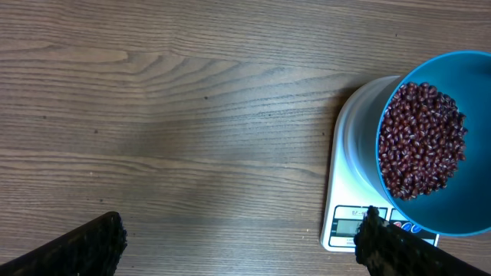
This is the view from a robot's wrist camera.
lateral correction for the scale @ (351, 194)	Right
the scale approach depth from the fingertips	16.9 cm
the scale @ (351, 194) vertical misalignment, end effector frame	12.0 cm down
